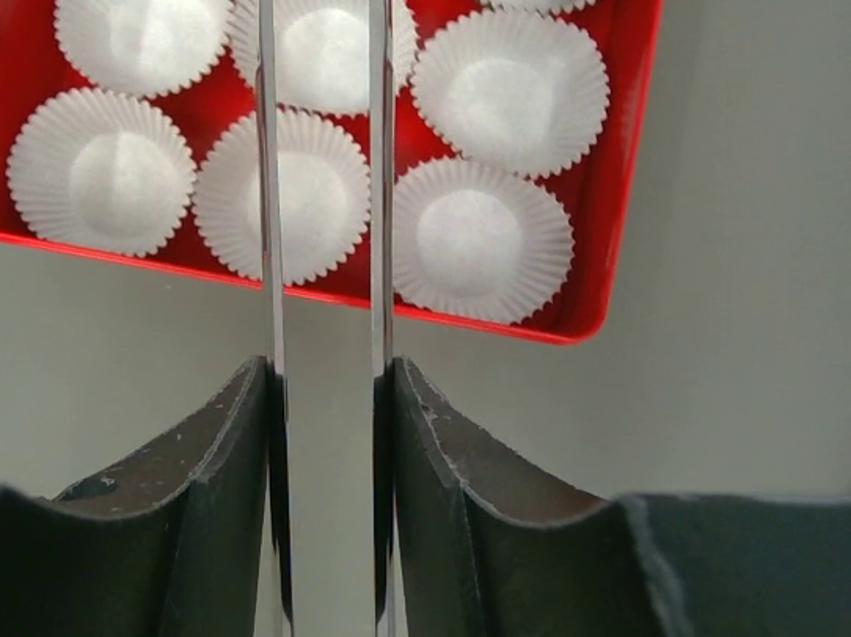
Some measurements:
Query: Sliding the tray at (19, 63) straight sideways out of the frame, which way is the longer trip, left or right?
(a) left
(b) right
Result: (b) right
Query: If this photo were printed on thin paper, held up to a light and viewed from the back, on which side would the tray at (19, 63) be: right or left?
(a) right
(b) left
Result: (a) right
